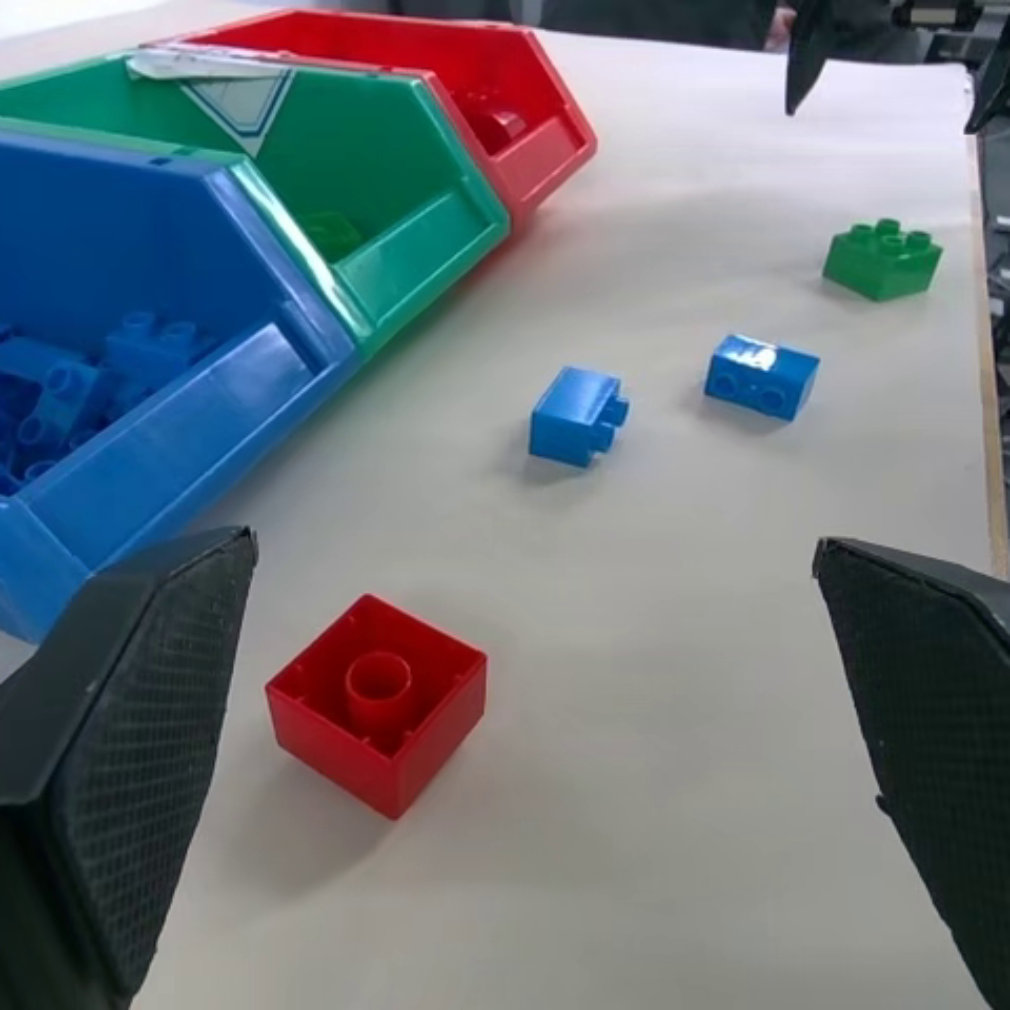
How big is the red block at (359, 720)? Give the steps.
Physical span ≈ 3.6 cm
Endpoints: (324, 773), (425, 625)
Apparent span = √((425 − 324)² + (773 − 625)²) = 179 px
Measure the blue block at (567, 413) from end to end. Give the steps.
Physical span ≈ 2.6 cm
Endpoints: (536, 406), (617, 426)
Apparent span = √((617 − 536)² + (426 − 406)²) = 83 px
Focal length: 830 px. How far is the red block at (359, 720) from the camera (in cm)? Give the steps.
Distance = focal length × physical span ÷ apparent span = 830 × 3.6 ÷ 179 = 16.7 cm
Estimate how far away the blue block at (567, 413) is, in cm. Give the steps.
Distance = focal length × physical span ÷ apparent span = 830 × 2.6 ÷ 83 = 26.0 cm
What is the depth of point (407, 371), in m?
0.298
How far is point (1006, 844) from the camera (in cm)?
6.7
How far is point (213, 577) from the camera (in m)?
0.086
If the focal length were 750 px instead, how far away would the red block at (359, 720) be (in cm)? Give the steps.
Distance = focal length × physical span ÷ apparent span = 750 × 3.6 ÷ 179 = 15.1 cm
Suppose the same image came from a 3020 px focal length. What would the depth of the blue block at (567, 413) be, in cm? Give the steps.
Distance = focal length × physical span ÷ apparent span = 3020 × 2.6 ÷ 83 = 94.6 cm
